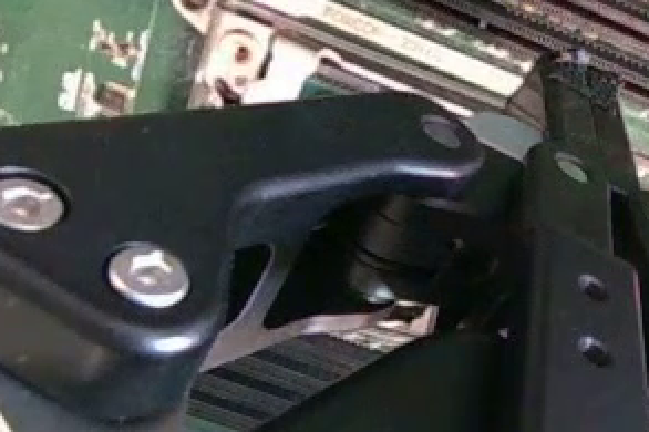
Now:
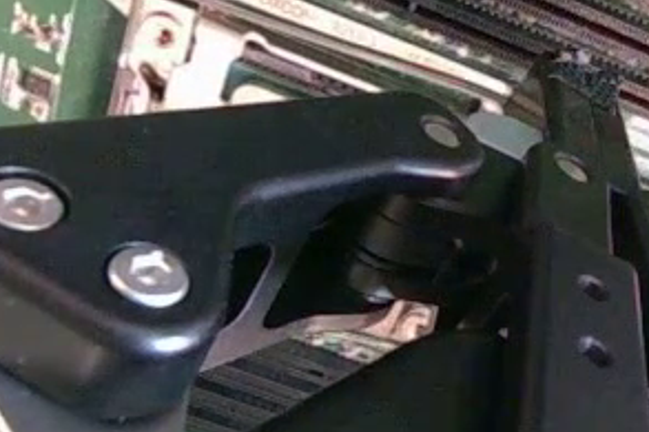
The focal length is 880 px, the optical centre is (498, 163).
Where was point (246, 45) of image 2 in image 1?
[321, 61]
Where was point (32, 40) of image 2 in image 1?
[109, 57]
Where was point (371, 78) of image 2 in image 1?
[437, 92]
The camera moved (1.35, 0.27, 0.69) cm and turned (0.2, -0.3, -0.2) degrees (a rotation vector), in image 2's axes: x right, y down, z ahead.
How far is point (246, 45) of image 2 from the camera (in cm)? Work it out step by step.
In image 1: (321, 61)
Lens distortion: small
With the camera's turn undone = (321, 61) rotated by (-0.2, 0.3, 0.2) degrees = (326, 64)
Disparity in x = 326 - 246 = 80 px
Pixels from centre = 326 - 498 = -172 px
Depth = (focal length * move right - pixels from centre * move ahead) / disparity = (880 * 1.35 - (-172) * 0.69) / 80 = (1188 - (-118.68)) / 80 = 1306.68 / 80 = 16.3 cm
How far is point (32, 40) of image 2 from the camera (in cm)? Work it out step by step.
In image 1: (109, 57)
Lens distortion: small
With the camera's turn undone = (109, 57) rotated by (-0.2, 0.3, 0.2) degrees = (115, 59)
Disparity in x = 115 - 32 = 83 px
Pixels from centre = 115 - 498 = -383 px
Depth = (focal length * move right - pixels from centre * move ahead) / disparity = (880 * 1.35 - (-383) * 0.69) / 83 = (1188 - (-264.27)) / 83 = 1452.27 / 83 = 17.5 cm
